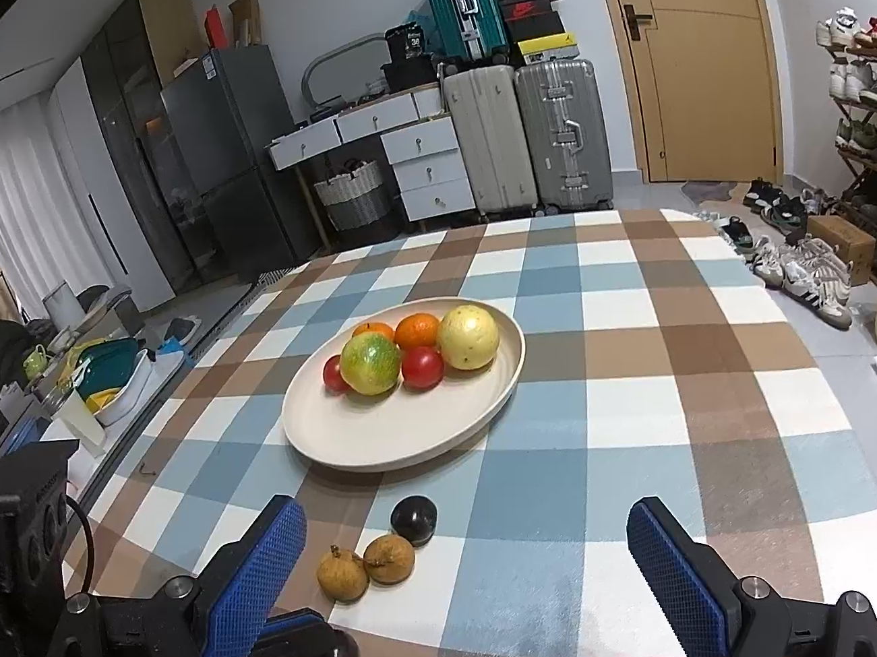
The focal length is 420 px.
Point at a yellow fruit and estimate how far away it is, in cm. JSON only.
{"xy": [468, 337], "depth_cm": 31.4}
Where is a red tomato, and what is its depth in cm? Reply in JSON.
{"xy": [422, 364], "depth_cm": 32.5}
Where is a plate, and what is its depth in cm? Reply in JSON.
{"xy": [397, 428], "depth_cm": 31.3}
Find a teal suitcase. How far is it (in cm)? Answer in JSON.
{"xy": [479, 36], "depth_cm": 150.7}
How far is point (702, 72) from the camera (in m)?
1.634
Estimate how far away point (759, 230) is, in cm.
144.5
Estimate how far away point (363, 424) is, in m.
0.325
